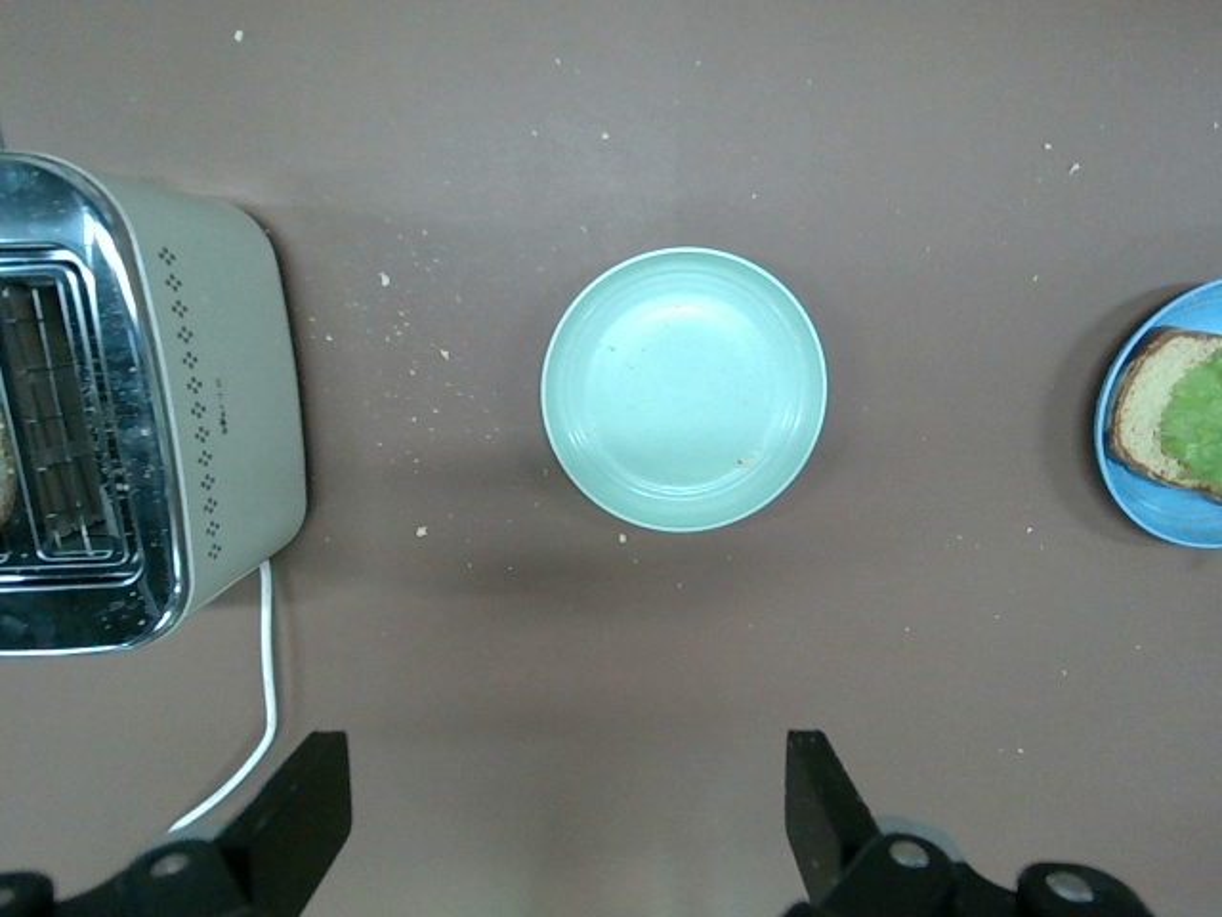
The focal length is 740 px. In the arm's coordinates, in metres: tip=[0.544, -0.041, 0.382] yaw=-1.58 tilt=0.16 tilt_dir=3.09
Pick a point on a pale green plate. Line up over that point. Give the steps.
Pale green plate: at (682, 388)
Spot straight below the gripper: (605, 422)
Gap right in the image ≈ 0.056 m
Gap up in the image ≈ 0.024 m
Image right, in the arm's axes = (cos(yaw), sin(yaw)) = (cos(-1.58), sin(-1.58)) = (-0.009, -1.000)
Image up, in the arm's axes = (-sin(yaw), cos(yaw)) = (1.000, -0.009)
Move = gap right × image right + gap up × image up = 0.056 × (-0.009, -1.000) + 0.024 × (1.000, -0.009) = (0.023, -0.056) m
Goal = tip + move = (0.544, -0.041) + (0.023, -0.056) = (0.567, -0.097) m
Length of the move = √(0.023² + (-0.056)²) = 0.061 m
Lined up before the move (within 0.02 m)? 0.061 ≥ 0.02, so no
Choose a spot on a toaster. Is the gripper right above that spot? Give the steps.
Toaster: at (117, 400)
Spot straight below the gripper: (605, 422)
Gap right in the image ≈ -0.228 m
Gap up in the image ≈ 0.051 m
Image right, in the arm's axes = (cos(yaw), sin(yaw)) = (cos(-1.58), sin(-1.58)) = (-0.009, -1.000)
Image up, in the arm's axes = (-sin(yaw), cos(yaw)) = (1.000, -0.009)
Move = gap right × image right + gap up × image up = -0.228 × (-0.009, -1.000) + 0.051 × (1.000, -0.009) = (0.053, 0.228) m
Goal = tip + move = (0.544, -0.041) + (0.053, 0.228) = (0.597, 0.187) m
Length of the move = √(0.053² + 0.228²) = 0.234 m
Lined up (within 0.02 m)? 0.234 ≥ 0.02, so no
